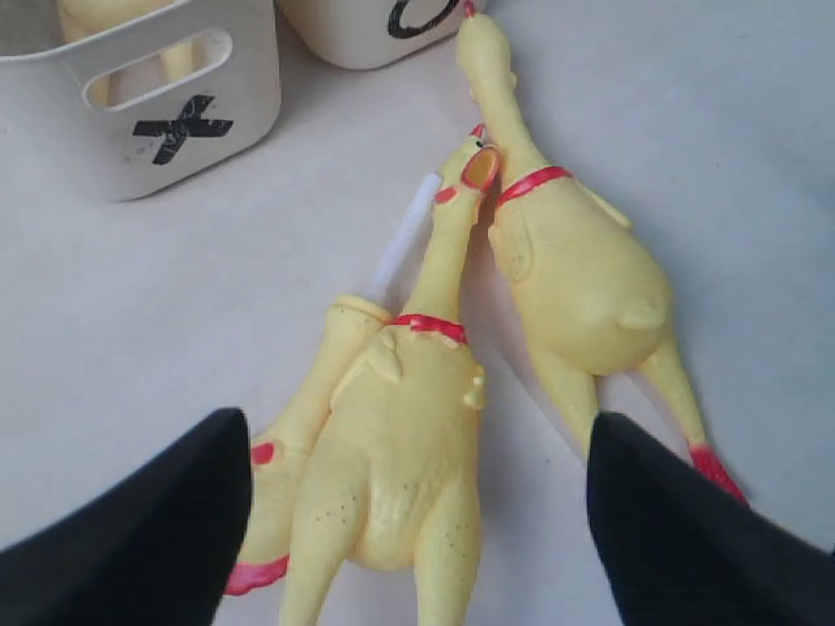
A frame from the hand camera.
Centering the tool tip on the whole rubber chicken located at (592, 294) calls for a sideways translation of 9.4cm to the right.
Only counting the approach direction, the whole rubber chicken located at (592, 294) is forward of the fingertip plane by 22.2cm.
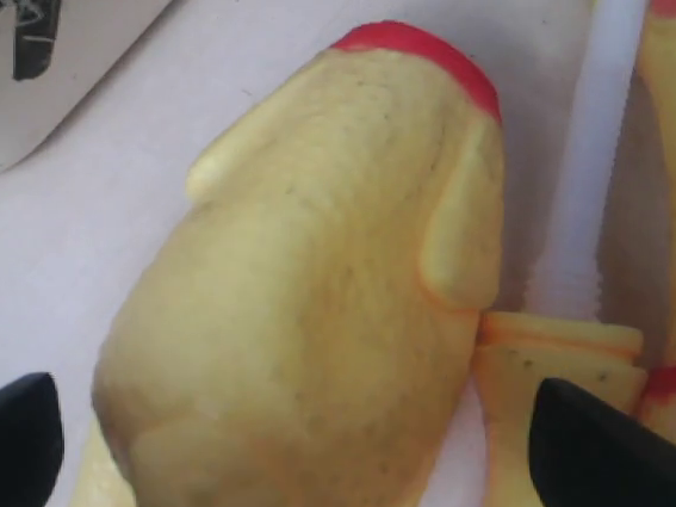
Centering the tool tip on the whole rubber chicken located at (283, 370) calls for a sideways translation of 0.3cm to the left.
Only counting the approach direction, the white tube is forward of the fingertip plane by 3.6cm.
